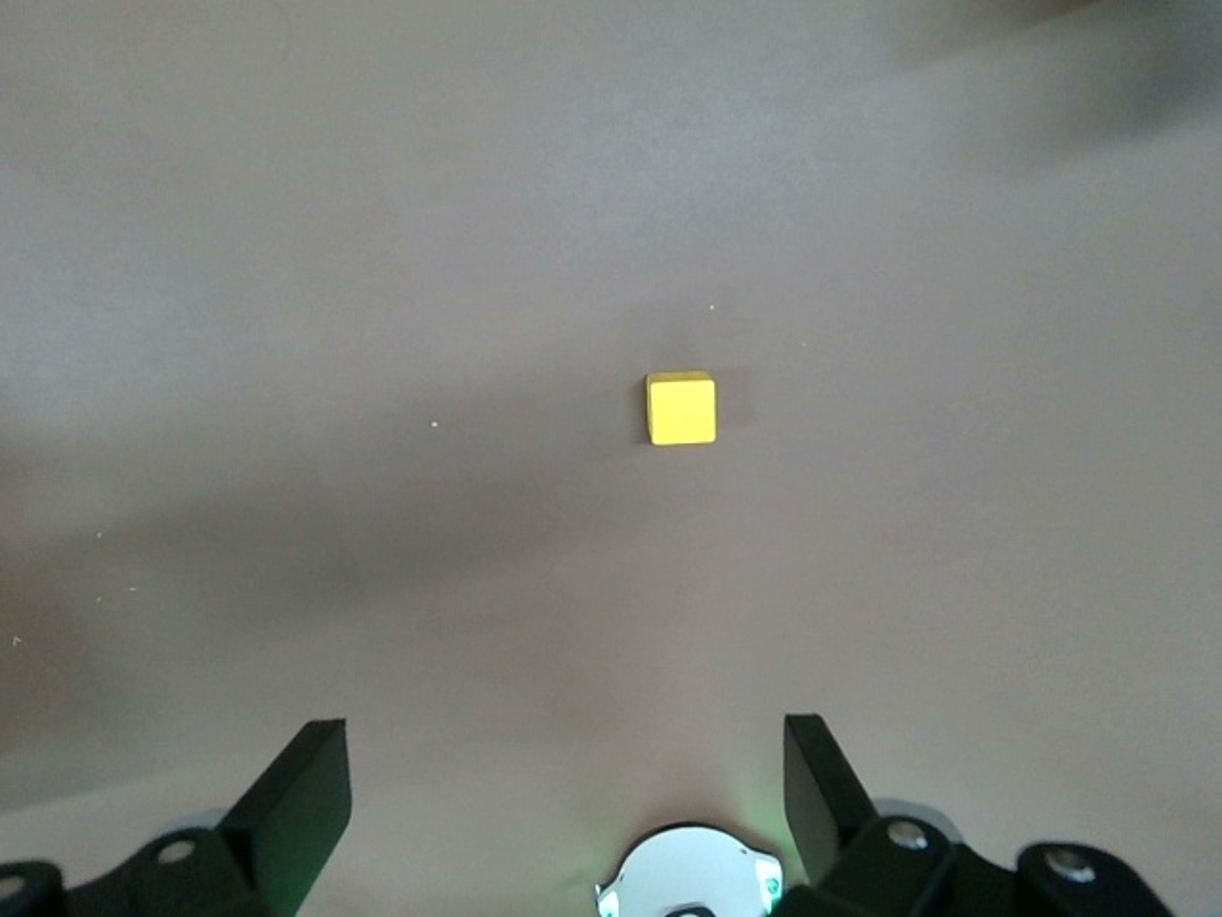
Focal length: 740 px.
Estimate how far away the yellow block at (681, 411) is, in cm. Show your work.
Physical size ≈ 5.5 cm
Edge pixels: (679, 373), (683, 444)
Apparent size = √((683 − 679)² + (444 − 373)²) = 71 px
Depth = focal length × physical size ÷ apparent size = 740 × 5.5 ÷ 71 = 57.3 cm
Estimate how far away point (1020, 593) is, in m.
0.673
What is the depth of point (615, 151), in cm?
56.4
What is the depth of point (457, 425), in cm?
62.0
